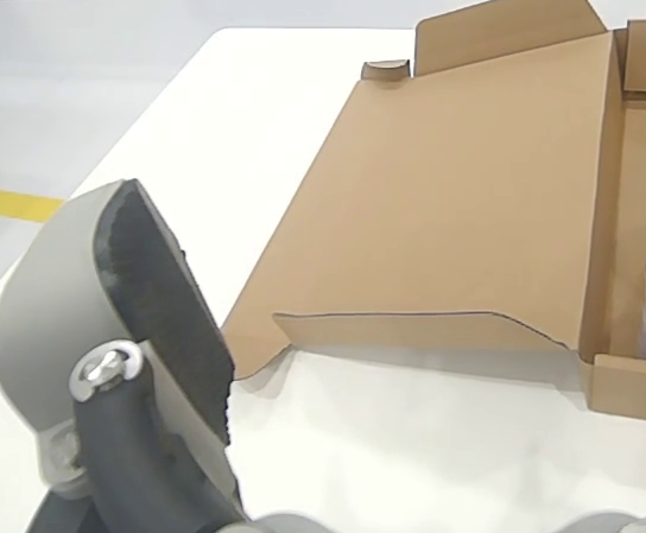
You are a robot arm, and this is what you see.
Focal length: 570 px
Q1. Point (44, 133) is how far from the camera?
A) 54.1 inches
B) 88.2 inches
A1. B)

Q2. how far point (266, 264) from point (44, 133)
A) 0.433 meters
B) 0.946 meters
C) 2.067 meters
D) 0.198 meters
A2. C)

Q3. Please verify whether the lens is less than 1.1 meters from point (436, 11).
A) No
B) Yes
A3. A)

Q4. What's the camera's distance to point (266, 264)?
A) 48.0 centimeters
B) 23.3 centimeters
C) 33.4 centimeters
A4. A)

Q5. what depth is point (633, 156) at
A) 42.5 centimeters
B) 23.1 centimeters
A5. A)

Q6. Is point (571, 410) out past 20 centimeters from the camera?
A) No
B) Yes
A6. B)

